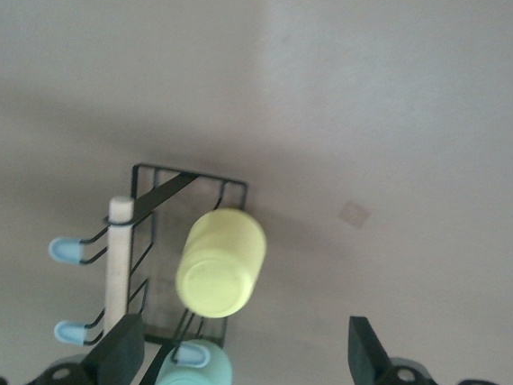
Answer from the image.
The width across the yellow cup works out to 6.3 cm.
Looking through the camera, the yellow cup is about 27.3 cm away.
